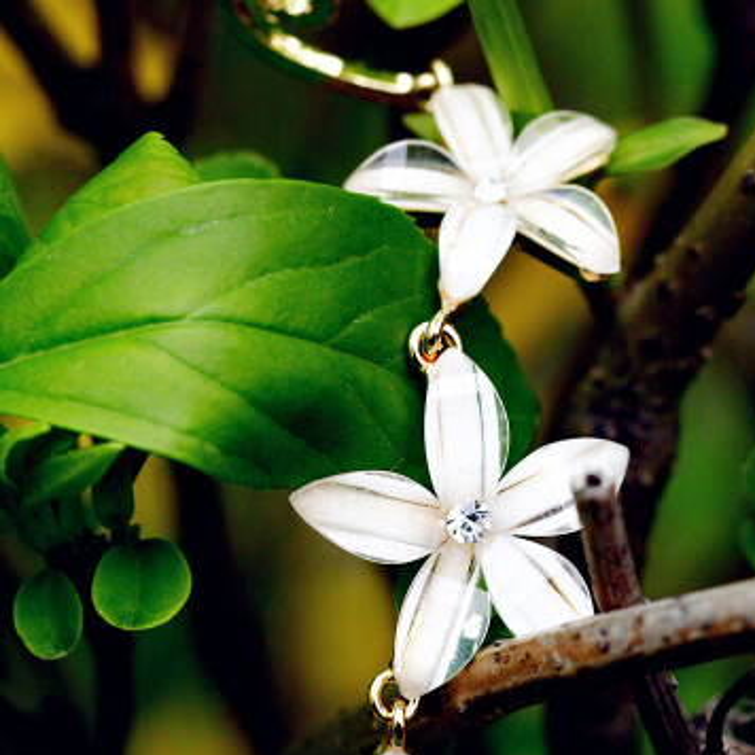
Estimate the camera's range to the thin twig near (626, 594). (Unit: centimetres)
It's roughly 10.0 cm from the lens.
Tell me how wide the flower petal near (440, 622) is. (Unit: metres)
Roughly 0.006 m.
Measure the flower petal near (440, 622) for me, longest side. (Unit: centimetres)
It's 1.2 cm long.
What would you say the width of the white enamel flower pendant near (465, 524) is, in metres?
Around 0.024 m across.
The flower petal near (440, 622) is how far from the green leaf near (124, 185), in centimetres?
3.9 cm
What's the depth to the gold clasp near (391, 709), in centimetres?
Roughly 12.0 cm.
